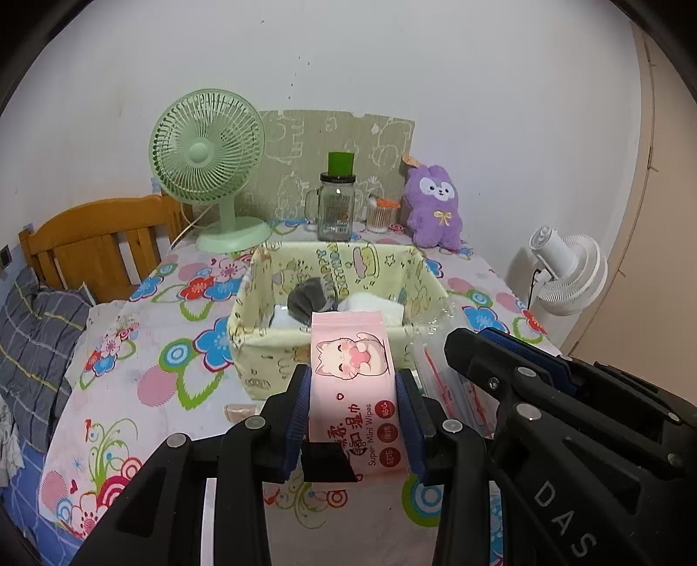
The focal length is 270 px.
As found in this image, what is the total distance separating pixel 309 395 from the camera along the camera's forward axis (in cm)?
11.1

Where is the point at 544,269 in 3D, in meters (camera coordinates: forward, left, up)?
(0.657, -0.587, 0.105)

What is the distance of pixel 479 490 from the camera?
0.044 metres

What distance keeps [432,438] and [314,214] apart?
2.157ft

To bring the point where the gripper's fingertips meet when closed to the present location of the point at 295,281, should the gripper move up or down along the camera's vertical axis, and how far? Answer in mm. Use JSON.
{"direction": "up", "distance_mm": 63}

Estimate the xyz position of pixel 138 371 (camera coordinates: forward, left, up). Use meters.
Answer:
(0.243, 0.261, -0.082)

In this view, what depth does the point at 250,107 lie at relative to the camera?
0.324 metres

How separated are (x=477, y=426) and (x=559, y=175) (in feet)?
3.182

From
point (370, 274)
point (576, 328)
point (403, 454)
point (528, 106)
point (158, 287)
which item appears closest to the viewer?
point (403, 454)

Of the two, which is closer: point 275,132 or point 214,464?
point 214,464

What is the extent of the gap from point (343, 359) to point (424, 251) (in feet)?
1.607

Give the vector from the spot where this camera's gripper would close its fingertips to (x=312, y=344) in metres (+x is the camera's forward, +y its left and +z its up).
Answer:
(0.001, 0.019, 0.015)

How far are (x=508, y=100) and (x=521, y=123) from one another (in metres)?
0.084

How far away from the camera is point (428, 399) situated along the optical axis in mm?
92

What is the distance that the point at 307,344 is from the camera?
19.2cm

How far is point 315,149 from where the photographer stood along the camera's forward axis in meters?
0.559

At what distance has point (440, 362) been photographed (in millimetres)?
133

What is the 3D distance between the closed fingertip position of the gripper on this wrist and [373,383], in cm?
1.7

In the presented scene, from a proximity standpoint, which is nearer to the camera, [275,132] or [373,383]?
[373,383]

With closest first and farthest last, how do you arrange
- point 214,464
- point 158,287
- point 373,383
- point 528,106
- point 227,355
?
point 214,464 → point 373,383 → point 227,355 → point 158,287 → point 528,106

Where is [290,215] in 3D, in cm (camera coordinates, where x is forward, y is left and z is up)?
(65.2, 15.7, 22.8)

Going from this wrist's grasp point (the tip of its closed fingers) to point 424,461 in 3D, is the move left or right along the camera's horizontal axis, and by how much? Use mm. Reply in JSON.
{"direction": "right", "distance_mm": 21}

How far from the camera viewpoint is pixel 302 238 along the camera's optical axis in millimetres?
563

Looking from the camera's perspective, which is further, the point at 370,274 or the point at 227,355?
the point at 370,274

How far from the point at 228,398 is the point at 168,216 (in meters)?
0.560

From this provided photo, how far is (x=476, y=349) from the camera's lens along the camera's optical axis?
0.330 ft

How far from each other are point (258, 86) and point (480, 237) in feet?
2.463
